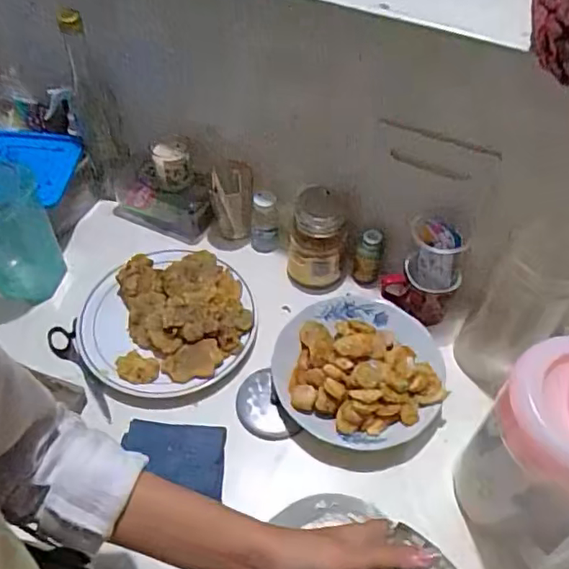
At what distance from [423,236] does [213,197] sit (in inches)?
11.29

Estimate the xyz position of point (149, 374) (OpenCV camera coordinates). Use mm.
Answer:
(-160, 107, 673)

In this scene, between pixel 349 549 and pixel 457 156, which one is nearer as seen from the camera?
pixel 349 549

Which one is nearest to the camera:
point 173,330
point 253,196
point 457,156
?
point 457,156

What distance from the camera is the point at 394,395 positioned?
2.074 ft

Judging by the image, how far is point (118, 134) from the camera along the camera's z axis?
81.6 cm

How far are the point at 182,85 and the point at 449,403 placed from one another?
0.51 meters

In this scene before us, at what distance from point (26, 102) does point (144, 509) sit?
26.04 inches

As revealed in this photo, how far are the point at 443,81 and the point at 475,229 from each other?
19.8 cm

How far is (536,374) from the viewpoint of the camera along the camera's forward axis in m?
0.46

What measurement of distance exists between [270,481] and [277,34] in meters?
0.48

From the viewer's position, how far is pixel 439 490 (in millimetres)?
625

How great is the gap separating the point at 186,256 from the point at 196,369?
169mm

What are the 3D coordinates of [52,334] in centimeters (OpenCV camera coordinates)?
(-29.8, 6.4, 72.6)

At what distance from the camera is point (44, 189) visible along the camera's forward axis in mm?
772

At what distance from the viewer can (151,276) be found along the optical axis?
732 millimetres

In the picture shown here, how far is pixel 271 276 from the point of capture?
823 mm

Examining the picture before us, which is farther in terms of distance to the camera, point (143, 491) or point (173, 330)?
point (173, 330)

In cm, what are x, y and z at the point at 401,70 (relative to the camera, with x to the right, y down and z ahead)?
(11.3, -20.7, 54.7)

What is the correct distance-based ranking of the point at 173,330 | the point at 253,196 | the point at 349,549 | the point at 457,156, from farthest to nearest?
1. the point at 253,196
2. the point at 173,330
3. the point at 457,156
4. the point at 349,549

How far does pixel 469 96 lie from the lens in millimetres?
544

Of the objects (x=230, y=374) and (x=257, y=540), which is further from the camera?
(x=230, y=374)

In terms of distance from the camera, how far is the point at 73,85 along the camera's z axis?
0.76 metres
